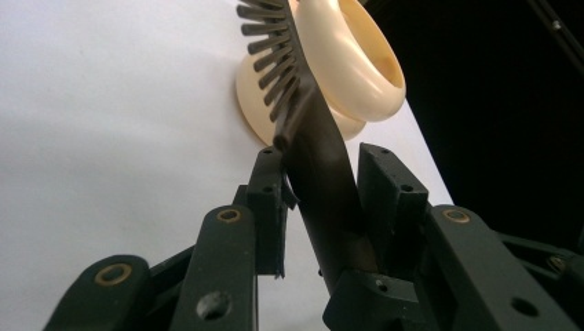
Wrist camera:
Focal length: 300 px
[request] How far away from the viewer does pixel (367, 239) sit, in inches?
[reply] roughly 3.8 in
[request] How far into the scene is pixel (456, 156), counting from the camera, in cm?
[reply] roughly 115.8 cm
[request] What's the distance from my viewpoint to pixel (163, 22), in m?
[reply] roughly 0.214 m
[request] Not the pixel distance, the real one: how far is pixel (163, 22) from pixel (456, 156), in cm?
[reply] roughly 119.6 cm
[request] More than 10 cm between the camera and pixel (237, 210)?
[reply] nope
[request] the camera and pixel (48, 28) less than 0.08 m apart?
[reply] nope
